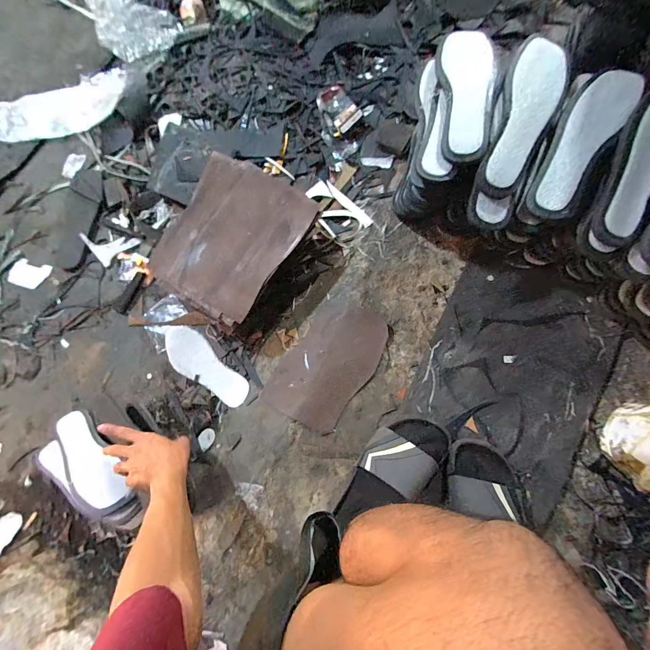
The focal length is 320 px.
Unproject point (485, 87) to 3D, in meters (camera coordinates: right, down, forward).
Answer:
(0.240, -0.355, 0.472)

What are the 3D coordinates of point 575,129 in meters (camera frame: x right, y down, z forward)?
(0.371, -0.290, 0.468)

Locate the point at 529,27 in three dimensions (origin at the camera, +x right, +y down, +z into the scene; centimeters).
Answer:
(44.7, -65.1, 69.1)

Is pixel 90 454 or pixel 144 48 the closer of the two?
pixel 90 454

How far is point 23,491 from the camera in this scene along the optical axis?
64.2 centimetres

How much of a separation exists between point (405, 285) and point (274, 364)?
30.6 centimetres

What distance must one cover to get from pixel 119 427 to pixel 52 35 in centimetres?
111.1

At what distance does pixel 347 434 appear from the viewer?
1.888 ft

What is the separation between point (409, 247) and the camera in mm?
646

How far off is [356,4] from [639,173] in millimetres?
719

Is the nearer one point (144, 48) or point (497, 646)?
point (497, 646)

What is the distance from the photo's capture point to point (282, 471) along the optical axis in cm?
56.5

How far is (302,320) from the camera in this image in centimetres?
65.8

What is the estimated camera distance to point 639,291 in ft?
1.614

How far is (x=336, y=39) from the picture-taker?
29.27 inches

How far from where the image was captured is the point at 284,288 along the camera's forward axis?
2.254ft

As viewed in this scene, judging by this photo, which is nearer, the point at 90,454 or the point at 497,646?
the point at 497,646

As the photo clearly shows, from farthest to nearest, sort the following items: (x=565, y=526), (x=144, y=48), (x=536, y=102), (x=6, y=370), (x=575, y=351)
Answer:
(x=144, y=48), (x=6, y=370), (x=575, y=351), (x=565, y=526), (x=536, y=102)

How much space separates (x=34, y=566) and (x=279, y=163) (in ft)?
2.992

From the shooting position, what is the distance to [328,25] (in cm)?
74.9

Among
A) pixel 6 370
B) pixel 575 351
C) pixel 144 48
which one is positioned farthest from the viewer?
pixel 144 48

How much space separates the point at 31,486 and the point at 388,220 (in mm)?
913

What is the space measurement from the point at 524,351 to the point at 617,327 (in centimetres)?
16.9
